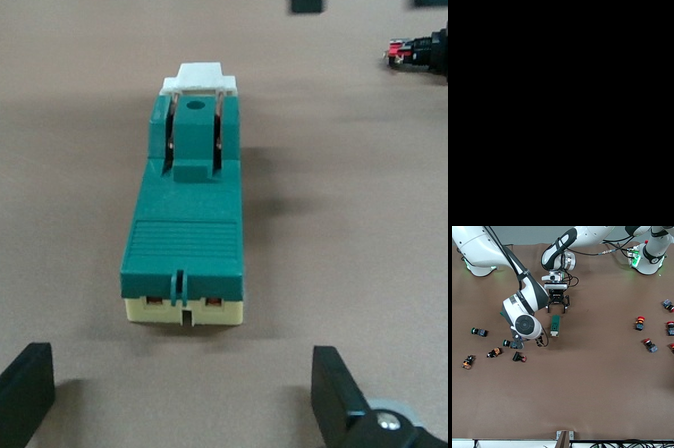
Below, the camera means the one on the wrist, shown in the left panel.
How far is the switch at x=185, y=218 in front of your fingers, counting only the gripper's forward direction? The switch at x=185, y=218 is 14 millimetres ahead.
